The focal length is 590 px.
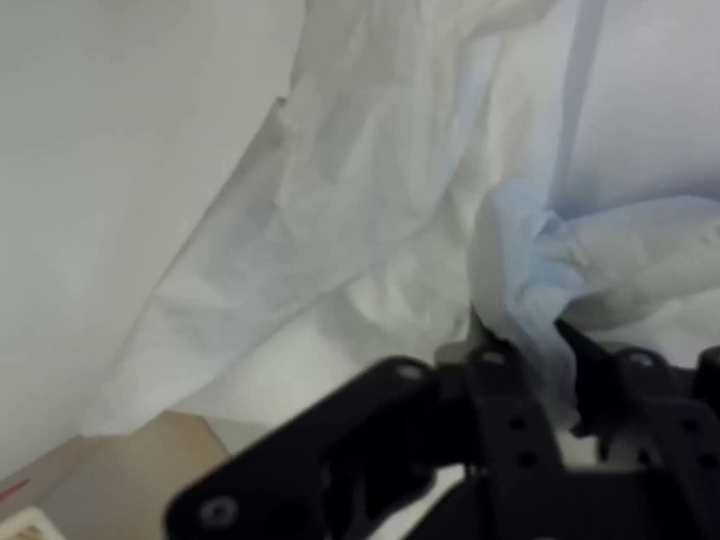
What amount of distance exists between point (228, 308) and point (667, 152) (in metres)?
0.12

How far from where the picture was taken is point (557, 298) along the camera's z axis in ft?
0.47

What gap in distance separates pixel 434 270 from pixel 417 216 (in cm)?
1.6

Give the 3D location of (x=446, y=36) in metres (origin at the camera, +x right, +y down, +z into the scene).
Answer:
(0.022, -0.059, 0.149)

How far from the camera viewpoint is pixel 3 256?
21.1cm

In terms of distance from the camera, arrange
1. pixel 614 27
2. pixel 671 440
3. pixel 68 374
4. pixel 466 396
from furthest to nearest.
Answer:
pixel 68 374 → pixel 614 27 → pixel 466 396 → pixel 671 440

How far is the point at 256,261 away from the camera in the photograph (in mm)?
164

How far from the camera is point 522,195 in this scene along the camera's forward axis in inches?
5.82

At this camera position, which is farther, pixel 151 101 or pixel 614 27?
pixel 151 101

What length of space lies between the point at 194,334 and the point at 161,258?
4.2 cm

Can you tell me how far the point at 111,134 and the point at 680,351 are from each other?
0.581 feet

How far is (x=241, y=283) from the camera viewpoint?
6.48 inches

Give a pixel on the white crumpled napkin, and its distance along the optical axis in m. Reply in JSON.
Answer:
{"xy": [369, 169], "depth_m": 0.158}

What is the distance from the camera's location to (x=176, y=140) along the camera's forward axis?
0.18 m

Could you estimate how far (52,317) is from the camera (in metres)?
0.21

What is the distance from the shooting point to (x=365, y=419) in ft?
0.34

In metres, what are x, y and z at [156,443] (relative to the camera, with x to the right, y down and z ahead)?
(-0.065, 0.056, 0.195)

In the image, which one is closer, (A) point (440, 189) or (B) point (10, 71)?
(A) point (440, 189)
